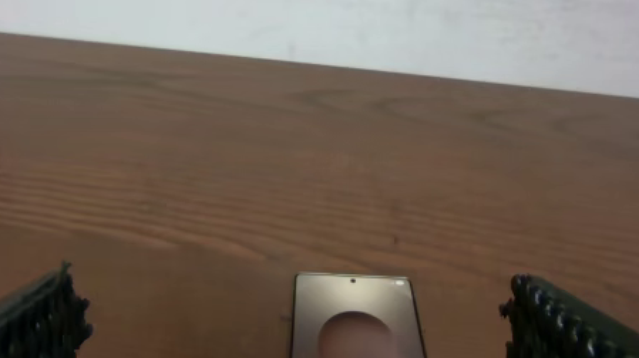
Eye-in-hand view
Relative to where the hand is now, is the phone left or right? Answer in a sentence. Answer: I'm going with right.
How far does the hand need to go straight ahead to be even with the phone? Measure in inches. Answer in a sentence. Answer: It's 4.4 inches.
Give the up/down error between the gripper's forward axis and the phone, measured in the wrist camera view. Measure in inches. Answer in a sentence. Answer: That's 6.1 inches down, gripper frame.
